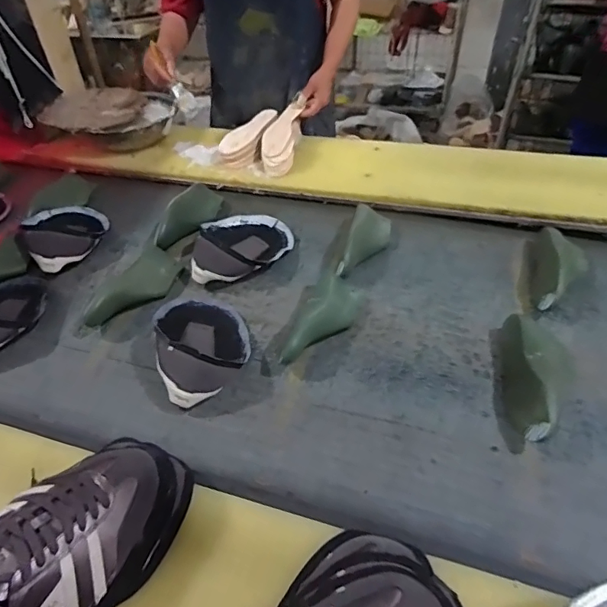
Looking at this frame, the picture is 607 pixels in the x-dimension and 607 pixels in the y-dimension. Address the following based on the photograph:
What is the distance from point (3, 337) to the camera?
0.827 metres

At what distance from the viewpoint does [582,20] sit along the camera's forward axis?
189.9 centimetres

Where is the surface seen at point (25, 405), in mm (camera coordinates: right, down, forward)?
(-458, 168, 761)

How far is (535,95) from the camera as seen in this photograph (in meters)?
2.108

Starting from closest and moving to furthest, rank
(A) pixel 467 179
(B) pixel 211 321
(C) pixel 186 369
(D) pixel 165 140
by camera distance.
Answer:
(C) pixel 186 369 → (B) pixel 211 321 → (A) pixel 467 179 → (D) pixel 165 140

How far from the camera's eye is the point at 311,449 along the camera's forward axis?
2.289ft

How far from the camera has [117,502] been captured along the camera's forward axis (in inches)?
19.40

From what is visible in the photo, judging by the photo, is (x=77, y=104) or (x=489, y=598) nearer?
(x=489, y=598)

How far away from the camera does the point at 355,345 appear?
0.857m

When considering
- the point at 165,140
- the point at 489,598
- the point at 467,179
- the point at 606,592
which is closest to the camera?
the point at 606,592

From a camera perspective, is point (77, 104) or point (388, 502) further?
point (77, 104)

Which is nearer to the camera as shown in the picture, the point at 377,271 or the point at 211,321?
the point at 211,321

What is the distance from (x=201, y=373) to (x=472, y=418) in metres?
0.415

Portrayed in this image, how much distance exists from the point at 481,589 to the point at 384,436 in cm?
22.7

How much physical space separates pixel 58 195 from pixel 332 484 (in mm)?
985

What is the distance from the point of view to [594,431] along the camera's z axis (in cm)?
73.2

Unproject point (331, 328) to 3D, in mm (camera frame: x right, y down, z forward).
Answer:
(47, 45, 845)

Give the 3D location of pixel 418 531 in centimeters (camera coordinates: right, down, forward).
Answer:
(14.2, 28.5, 60.3)

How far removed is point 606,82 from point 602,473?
1.195 metres

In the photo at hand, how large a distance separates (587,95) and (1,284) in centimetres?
162.2

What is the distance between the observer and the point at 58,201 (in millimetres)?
1164

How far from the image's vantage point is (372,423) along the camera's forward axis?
28.68 inches

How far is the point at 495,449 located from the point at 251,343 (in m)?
0.423
